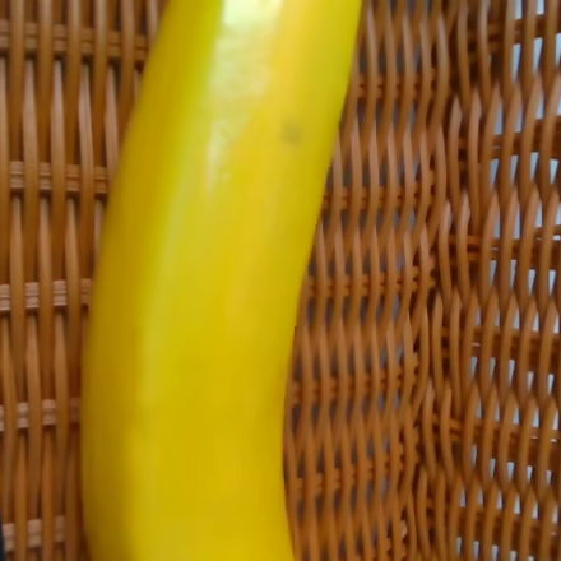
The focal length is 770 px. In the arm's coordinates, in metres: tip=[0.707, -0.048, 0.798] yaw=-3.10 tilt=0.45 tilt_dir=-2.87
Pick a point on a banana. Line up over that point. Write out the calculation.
Banana: pixel (198, 332)
Where the gripper would land: (259, 443)
Offset right in the picture ≈ -0.010 m
Offset up in the picture ≈ 0.023 m
Picture right, in the arm's axes = (cos(yaw), sin(yaw)) = (cos(-3.10), sin(-3.10)) = (-0.999, -0.042)
Picture up, in the arm's axes = (-sin(yaw), cos(yaw)) = (0.042, -0.999)
Move = offset right × picture right + offset up × picture up = -0.010 × (-0.999, -0.042) + 0.023 × (0.042, -0.999) = (0.011, -0.023) m
Target = tip + move = (0.707, -0.048) + (0.011, -0.023) = (0.718, -0.071) m
Length of the move = √(0.011² + (-0.023)²) = 0.025 m
Lined up before moving (within 0.02 m)? 0.025 ≥ 0.02, so no
